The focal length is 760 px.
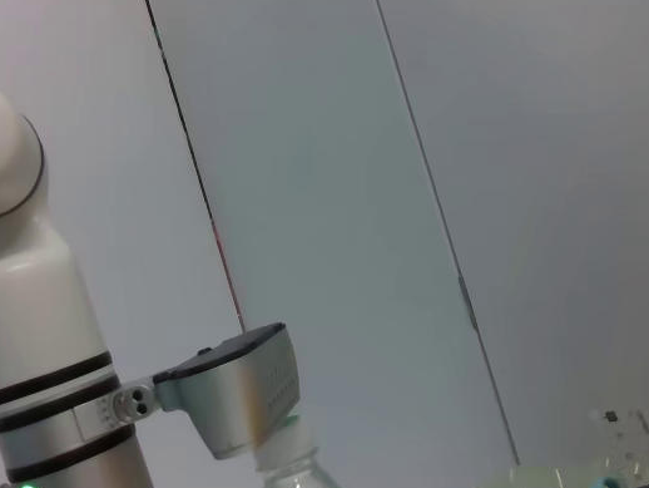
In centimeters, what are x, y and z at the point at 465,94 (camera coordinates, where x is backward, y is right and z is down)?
(-58.2, 10.9, -11.6)

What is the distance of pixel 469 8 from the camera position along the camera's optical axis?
561mm

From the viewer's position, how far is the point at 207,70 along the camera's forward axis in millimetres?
880

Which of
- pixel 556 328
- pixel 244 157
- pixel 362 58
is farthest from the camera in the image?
pixel 244 157

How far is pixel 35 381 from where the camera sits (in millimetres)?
330

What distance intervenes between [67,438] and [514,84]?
38.3 cm

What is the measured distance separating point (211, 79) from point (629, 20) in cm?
52.5

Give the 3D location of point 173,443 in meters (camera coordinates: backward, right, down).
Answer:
(-0.888, -0.173, 0.228)

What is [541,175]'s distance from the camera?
543mm

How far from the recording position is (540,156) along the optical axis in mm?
540

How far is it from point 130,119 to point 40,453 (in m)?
0.649

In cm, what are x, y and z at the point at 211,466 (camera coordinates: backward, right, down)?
(-90.8, -13.2, 26.0)

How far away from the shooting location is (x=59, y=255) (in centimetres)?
35.2

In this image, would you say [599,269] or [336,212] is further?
[336,212]

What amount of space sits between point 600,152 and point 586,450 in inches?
9.02

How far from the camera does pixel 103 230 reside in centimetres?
88.1

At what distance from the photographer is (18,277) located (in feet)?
1.104

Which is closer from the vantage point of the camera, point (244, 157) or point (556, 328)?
point (556, 328)

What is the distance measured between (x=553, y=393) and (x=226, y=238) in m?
0.477

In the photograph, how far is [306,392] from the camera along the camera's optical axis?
2.834 ft

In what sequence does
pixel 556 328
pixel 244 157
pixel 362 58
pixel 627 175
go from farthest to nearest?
1. pixel 244 157
2. pixel 362 58
3. pixel 556 328
4. pixel 627 175

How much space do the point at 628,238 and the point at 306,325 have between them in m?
0.412

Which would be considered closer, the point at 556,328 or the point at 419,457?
the point at 556,328
